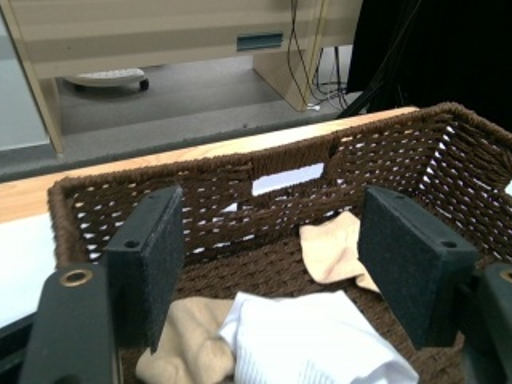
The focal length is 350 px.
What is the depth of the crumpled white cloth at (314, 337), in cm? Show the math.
Physical size: about 11.0 cm
Opposite edges: (221, 337), (381, 337)
Apparent size = 381 - 221 = 160 px
Depth = focal length * physical size / apparent size = 350 * 11.0 / 160 = 24.1 cm
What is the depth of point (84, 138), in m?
1.536
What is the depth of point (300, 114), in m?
1.763
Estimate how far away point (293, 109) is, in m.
1.797
